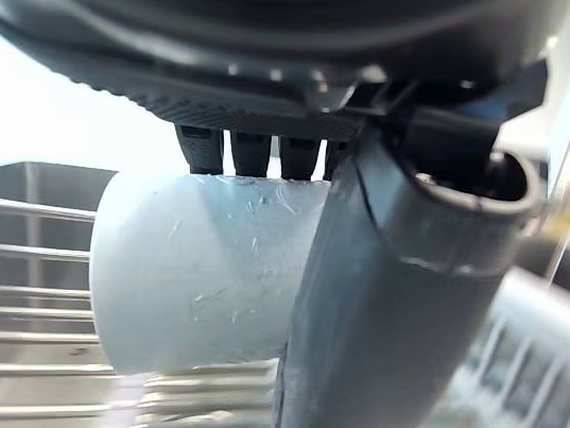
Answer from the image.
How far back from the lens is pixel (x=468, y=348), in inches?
2.4
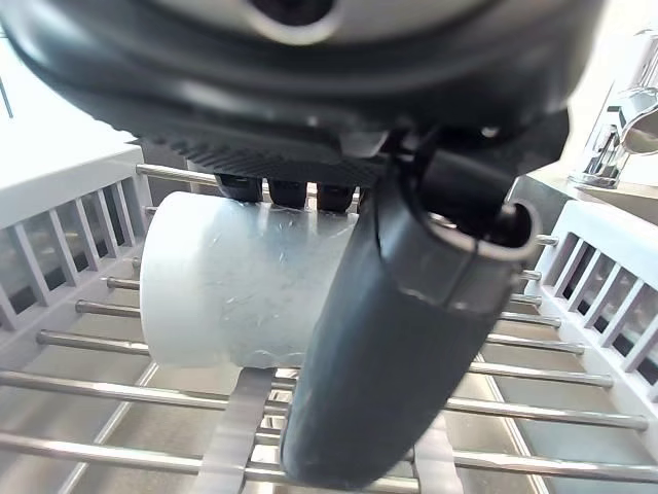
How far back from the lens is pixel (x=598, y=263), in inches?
8.7
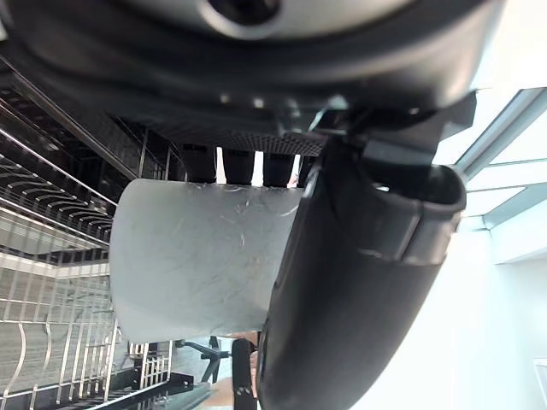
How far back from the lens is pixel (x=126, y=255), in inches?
4.0
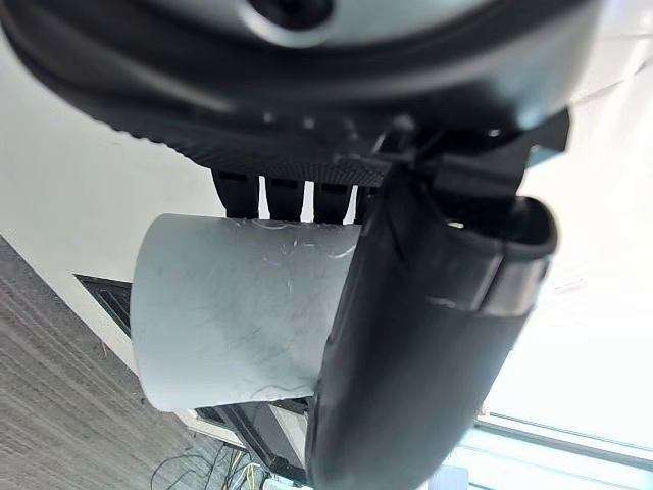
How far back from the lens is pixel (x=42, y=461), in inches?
26.1
